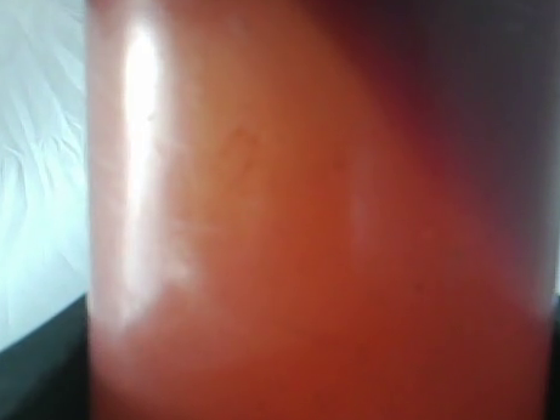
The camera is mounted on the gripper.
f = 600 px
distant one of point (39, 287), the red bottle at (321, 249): point (39, 287)
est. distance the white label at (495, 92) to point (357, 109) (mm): not visible
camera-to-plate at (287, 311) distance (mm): no plate in this image
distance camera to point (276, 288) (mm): 73
